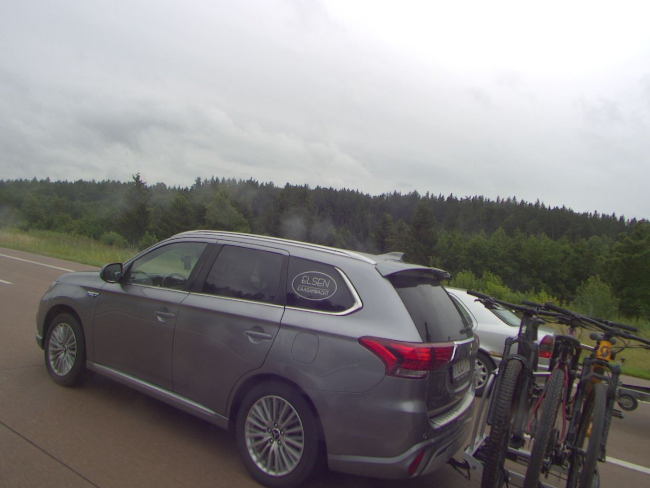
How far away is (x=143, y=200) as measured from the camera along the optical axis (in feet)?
245

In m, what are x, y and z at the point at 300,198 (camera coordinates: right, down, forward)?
(-3.50, -6.24, 62.11)

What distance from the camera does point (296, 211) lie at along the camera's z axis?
62.2m

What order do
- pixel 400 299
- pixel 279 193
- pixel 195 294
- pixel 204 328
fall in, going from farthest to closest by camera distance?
pixel 279 193 > pixel 195 294 > pixel 204 328 > pixel 400 299

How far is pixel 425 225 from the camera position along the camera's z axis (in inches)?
2115

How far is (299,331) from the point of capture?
2.81 meters

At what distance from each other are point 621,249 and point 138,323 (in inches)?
1620

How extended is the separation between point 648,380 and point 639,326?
21966mm

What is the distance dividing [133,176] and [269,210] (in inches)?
991

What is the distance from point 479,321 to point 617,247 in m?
41.5

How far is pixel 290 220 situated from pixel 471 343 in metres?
60.1

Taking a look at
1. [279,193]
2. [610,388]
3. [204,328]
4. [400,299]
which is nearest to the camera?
[400,299]

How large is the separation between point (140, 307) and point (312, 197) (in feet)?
173

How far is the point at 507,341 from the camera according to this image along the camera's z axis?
2.29 m

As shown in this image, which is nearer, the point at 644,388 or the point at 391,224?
the point at 644,388

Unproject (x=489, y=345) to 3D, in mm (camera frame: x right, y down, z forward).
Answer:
(873, 516, 2262)

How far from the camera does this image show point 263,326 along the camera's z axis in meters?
2.92

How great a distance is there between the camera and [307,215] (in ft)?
183

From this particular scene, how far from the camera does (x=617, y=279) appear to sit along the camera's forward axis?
3641 cm

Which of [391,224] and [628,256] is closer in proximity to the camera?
[628,256]

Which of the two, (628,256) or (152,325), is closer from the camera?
(152,325)

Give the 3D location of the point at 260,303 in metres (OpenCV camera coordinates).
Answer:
(-0.52, 0.46, 3.42)

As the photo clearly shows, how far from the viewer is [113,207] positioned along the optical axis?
253ft
